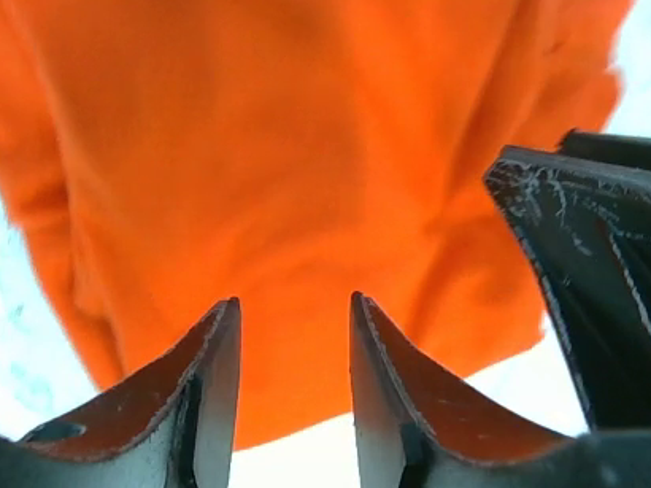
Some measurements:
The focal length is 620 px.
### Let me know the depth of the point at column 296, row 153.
Approx. 20.5 centimeters.

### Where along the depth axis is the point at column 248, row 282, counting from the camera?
Approx. 20.8 centimeters.

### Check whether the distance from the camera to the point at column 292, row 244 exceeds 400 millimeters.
Nope.

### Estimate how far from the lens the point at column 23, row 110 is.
Approx. 18.6 centimeters.

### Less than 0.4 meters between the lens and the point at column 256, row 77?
Yep.

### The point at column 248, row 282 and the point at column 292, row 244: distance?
Approx. 2.0 centimeters.

